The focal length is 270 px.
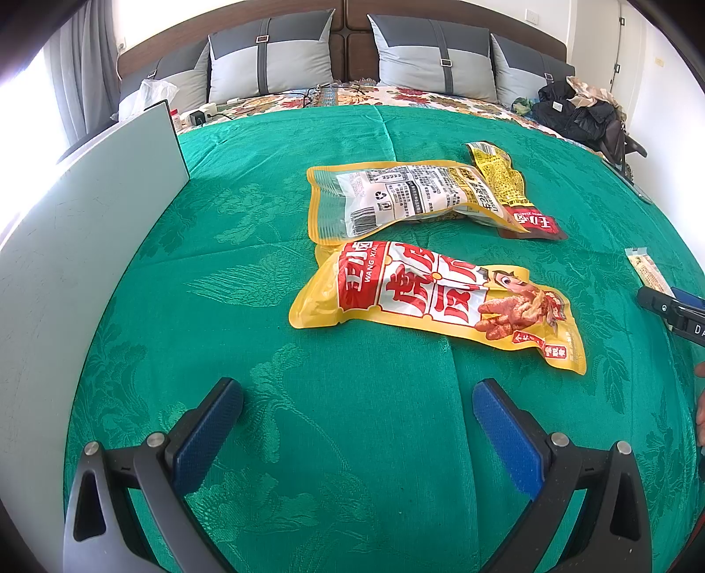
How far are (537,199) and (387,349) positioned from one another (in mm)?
230

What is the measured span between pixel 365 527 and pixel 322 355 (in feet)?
0.261

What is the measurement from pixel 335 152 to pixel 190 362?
0.790 feet

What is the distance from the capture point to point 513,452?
6.8cm

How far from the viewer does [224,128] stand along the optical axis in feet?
1.160

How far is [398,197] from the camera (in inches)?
6.44

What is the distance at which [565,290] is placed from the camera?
14.6 centimetres

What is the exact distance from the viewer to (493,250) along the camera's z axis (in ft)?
0.543

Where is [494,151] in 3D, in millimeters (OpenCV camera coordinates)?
(157, -171, 243)

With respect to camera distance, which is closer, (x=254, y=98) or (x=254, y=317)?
(x=254, y=317)

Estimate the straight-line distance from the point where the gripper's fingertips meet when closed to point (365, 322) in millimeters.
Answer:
26

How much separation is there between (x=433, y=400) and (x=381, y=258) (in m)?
0.069

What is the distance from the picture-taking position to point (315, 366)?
0.120 meters

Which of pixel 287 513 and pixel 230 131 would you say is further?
pixel 230 131

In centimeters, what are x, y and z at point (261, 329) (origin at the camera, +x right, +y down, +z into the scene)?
(-4.8, 1.3, 13.2)

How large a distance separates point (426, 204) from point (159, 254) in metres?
0.200

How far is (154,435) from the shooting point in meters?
0.062

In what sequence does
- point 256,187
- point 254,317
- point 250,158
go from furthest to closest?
point 250,158, point 256,187, point 254,317

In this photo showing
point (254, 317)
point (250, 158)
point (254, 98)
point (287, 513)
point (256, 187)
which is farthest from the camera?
point (254, 98)

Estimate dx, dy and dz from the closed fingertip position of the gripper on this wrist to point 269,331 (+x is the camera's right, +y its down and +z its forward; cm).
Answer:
(-4.3, -2.0, 0.0)

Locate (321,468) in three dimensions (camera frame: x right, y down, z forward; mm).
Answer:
(-13, 66, 93)

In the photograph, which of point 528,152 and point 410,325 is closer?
point 410,325

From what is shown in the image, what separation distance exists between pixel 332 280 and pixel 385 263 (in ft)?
0.084

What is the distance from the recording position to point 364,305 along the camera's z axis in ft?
0.417

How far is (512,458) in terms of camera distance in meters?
0.068

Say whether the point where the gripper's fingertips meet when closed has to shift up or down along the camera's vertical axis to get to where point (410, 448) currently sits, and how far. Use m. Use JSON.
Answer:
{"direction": "down", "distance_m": 0.024}

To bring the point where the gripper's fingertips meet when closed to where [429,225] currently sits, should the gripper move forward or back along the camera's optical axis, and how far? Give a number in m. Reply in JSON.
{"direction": "forward", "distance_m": 0.048}
